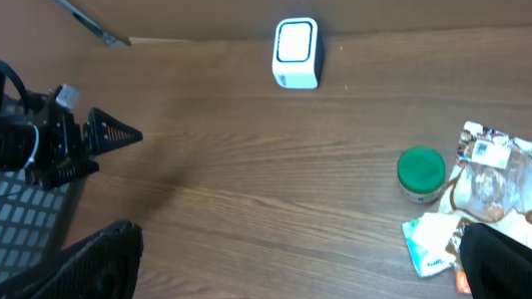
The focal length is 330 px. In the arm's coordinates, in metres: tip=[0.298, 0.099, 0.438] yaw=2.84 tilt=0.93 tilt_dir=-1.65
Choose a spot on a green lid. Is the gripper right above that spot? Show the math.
Green lid: at (422, 165)
Going straight down, the gripper lands at: (395, 276)
Gap right in the image ≈ 0.056 m
Gap up in the image ≈ 0.140 m
Image right, in the arm's axes = (cos(yaw), sin(yaw)) = (cos(2.84), sin(2.84)) = (-0.955, 0.297)
Image up, in the arm's axes = (-sin(yaw), cos(yaw)) = (-0.297, -0.955)
Move = gap right × image right + gap up × image up = 0.056 × (-0.955, 0.297) + 0.140 × (-0.297, -0.955) = (-0.095, -0.117) m
New position = tip + move = (0.298, 0.099) + (-0.095, -0.117) = (0.203, -0.018) m
Length of the move = √((-0.095)² + (-0.117)²) = 0.151 m
Lined up (within 0.02 m)? 0.151 ≥ 0.02, so no
